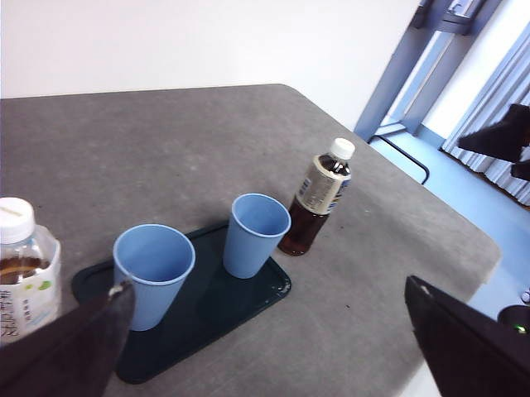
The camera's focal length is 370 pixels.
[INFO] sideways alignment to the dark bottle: 7.0 centimetres to the right
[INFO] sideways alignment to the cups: 14.4 centimetres to the left
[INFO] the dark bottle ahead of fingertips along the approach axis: 41.3 centimetres
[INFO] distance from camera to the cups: 45.8 centimetres
